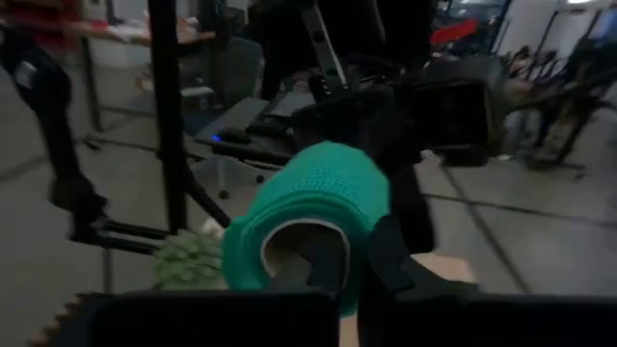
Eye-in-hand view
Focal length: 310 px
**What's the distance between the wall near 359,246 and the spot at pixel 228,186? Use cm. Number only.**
236

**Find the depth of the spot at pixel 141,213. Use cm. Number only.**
202

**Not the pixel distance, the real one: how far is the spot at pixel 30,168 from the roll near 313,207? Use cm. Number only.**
300

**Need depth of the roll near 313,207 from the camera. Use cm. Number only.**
9

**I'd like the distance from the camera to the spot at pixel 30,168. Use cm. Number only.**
226

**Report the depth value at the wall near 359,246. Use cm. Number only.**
8

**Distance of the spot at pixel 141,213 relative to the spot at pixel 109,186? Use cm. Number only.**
42

